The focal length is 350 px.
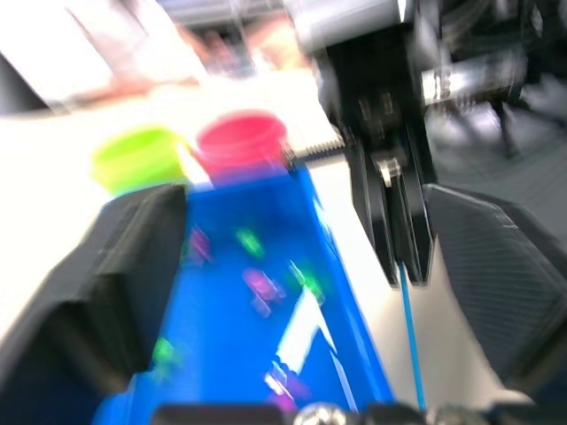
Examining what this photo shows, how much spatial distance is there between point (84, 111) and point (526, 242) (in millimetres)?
970

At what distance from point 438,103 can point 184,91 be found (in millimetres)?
779

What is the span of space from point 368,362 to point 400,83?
0.133m

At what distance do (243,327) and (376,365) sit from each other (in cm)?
12.6

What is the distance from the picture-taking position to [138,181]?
0.388m

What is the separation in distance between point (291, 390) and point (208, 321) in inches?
3.53

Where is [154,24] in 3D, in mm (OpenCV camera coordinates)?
(-323, -483, 878)

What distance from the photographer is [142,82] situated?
913 mm

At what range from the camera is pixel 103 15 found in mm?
863

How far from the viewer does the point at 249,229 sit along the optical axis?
36.0 centimetres

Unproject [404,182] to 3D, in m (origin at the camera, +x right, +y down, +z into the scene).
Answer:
(0.053, -0.013, 0.148)

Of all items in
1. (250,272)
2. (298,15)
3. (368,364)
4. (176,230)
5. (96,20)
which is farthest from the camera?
(96,20)

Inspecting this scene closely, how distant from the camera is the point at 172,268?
8.1 centimetres

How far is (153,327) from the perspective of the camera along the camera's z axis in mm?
70

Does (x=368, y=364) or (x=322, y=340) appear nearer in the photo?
(x=368, y=364)

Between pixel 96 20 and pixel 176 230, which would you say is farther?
pixel 96 20

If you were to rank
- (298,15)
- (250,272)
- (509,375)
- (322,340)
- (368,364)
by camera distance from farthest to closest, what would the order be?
(250,272) → (322,340) → (368,364) → (298,15) → (509,375)

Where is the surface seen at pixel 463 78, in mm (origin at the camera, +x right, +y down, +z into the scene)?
(88, -65, 164)

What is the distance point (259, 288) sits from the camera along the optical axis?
11.56 inches

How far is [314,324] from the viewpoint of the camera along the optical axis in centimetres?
25.8

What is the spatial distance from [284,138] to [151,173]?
0.513 ft

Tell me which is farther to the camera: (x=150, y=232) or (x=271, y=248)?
(x=271, y=248)

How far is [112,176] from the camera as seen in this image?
0.387 m
